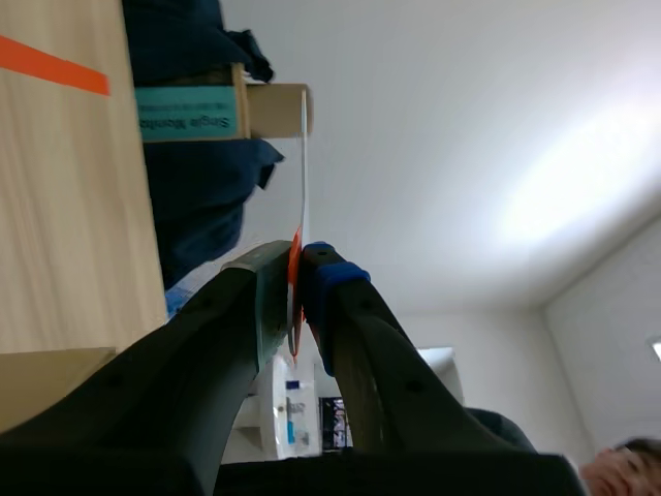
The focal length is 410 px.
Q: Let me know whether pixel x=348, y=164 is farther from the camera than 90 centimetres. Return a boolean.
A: true
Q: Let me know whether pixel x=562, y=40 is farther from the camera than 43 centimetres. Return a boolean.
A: true
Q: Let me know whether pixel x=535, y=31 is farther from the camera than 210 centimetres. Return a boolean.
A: false
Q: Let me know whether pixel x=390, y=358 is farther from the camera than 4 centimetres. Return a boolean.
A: true
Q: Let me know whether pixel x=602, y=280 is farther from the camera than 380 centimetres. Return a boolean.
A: false
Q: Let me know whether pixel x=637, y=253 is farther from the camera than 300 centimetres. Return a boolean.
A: false
